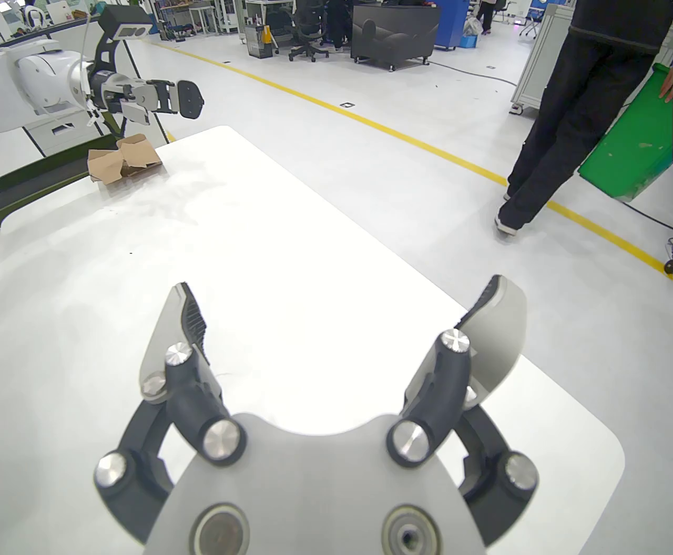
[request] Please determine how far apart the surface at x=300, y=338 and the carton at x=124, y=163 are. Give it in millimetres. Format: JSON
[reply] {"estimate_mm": 565}
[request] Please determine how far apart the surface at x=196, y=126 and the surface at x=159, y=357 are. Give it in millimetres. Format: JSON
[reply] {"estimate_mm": 2250}
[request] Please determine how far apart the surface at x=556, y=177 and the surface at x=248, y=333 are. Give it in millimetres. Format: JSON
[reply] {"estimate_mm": 1306}
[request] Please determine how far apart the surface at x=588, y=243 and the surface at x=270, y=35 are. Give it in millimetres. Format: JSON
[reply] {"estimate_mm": 3082}
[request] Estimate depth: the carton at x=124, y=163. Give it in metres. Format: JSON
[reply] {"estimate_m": 0.530}
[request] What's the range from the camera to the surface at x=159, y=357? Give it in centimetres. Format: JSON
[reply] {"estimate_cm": 8.2}
